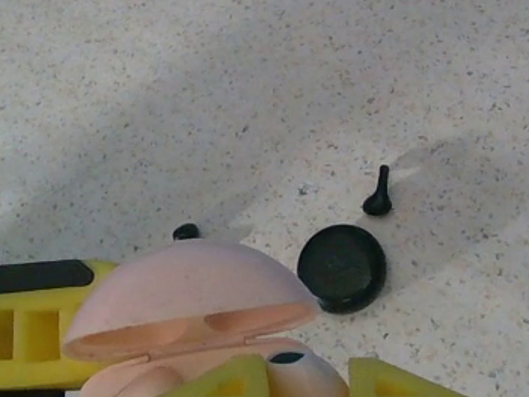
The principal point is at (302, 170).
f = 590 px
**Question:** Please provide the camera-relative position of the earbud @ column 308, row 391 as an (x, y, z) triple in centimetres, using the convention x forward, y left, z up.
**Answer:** (8.5, -0.1, -3.2)

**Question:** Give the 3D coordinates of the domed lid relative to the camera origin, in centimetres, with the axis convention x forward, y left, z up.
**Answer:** (10.3, 1.9, -2.1)

